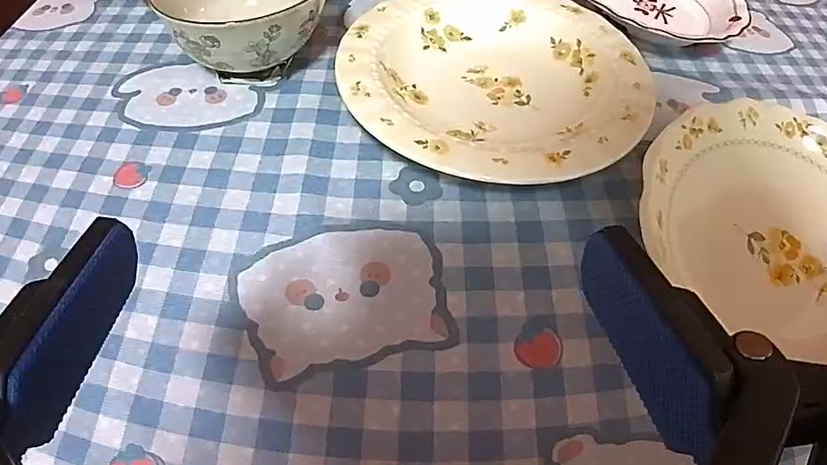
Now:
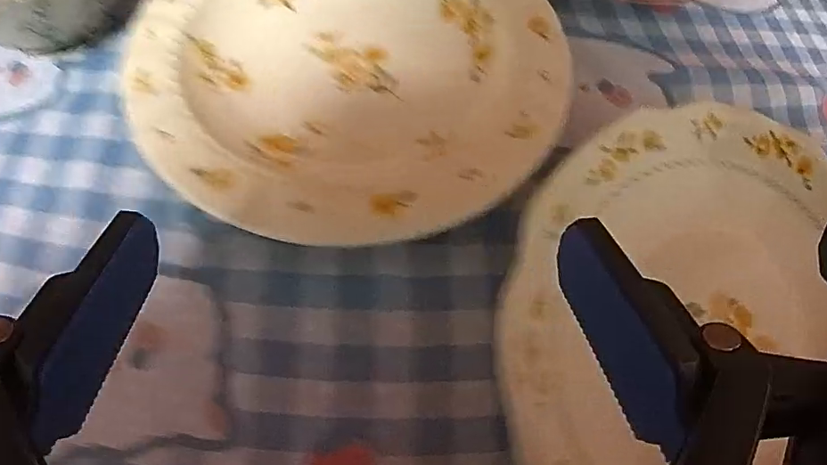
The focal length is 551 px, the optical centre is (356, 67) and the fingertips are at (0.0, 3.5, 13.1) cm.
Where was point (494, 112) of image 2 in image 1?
[607, 108]
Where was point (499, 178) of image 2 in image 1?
[622, 143]
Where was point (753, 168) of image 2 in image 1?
[785, 146]
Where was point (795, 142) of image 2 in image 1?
[813, 125]
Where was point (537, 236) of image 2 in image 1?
[653, 178]
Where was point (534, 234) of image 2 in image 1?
[651, 177]
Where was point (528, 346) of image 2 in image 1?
[659, 242]
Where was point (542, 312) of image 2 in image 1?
[662, 227]
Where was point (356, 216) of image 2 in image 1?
[538, 165]
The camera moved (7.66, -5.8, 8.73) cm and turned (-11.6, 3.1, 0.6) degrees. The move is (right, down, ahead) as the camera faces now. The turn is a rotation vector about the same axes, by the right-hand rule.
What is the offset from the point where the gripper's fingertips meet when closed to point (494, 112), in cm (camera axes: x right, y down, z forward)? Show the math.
Same point in image 1: (607, 108)
Lens distortion: large, but it mostly cancels out here
Corrected for the turn = (607, 108) rotated by (11.6, -3.1, -0.6) degrees = (573, -6)
Disparity in y = -6 - 112 = -118 px
Pixels from centre = -6 - 67 = -73 px
Depth = (focal length × move down - pixels from centre × move ahead) / disparity = (551 × (-5.8) - (-73) × 8.73) / (-118) = (-3195.8 - (-637.29)) / (-118) = -2558.51 / (-118) = 21.7 cm
Right of the camera ≈ 5.6 cm
Down from the camera ≈ 1.8 cm
Offset = (right, down, depth) - fingertips = (5.6, 1.8, 21.7) - (0.0, 3.5, 13.1) = (5.6, -1.7, 8.6) cm
Between the fingers? no
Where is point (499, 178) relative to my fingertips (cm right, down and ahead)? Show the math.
Same point in image 1: (622, 143)
Lens distortion: large, but it mostly cancels out here
Corrected for the turn = (622, 143) rotated by (11.6, -3.1, -0.6) degrees = (585, 28)
Disparity in y = 28 - 178 = -150 px
Pixels from centre = 28 - 67 = -39 px
Depth = (focal length × move down - pixels from centre × move ahead) / disparity = (551 × (-5.8) - (-39) × 8.73) / (-150) = (-3195.8 - (-340.47)) / (-150) = -2855.33 / (-150) = 19.0 cm
Right of the camera ≈ 5.2 cm
Down from the camera ≈ 4.0 cm
Offset = (right, down, depth) - fingertips = (5.2, 4.0, 19.0) - (0.0, 3.5, 13.1) = (5.2, 0.5, 5.9) cm
Between the fingers? no
